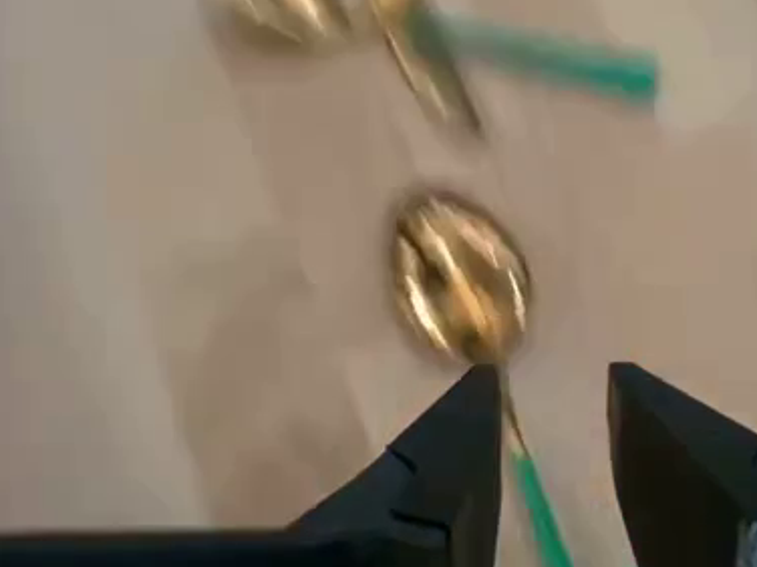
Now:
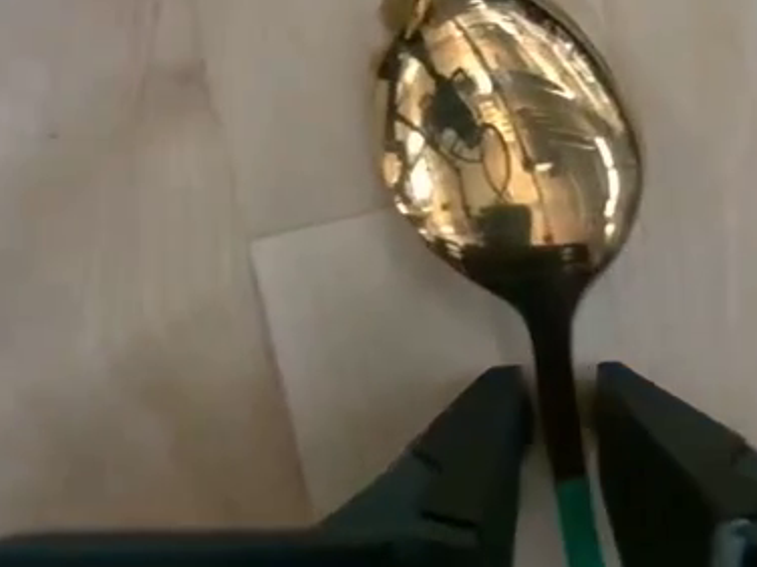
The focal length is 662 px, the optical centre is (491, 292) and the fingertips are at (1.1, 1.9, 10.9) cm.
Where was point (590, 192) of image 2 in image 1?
[504, 296]
